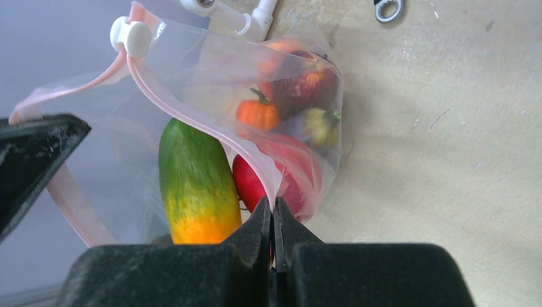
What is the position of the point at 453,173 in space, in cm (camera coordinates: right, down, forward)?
(18.1, 1.7, 28.0)

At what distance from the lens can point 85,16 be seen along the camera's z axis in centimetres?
44.4

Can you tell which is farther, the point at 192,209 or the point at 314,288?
the point at 192,209

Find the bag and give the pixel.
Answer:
(211,89)

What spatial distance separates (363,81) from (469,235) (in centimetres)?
20.4

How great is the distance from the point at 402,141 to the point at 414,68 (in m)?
0.083

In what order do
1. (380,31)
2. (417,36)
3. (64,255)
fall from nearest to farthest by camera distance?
(417,36)
(380,31)
(64,255)

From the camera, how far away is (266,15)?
431 mm

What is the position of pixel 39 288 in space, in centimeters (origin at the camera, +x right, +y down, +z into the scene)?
(-48.4, 26.7, 56.1)

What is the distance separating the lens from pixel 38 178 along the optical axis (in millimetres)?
156

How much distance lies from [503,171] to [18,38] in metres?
0.635

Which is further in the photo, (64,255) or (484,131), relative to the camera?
(64,255)

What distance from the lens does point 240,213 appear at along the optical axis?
19.5 cm

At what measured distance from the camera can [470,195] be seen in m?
0.270

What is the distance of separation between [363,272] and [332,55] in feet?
1.258

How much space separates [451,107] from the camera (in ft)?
0.937

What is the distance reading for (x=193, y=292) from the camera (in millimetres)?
31

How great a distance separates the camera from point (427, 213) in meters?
0.292
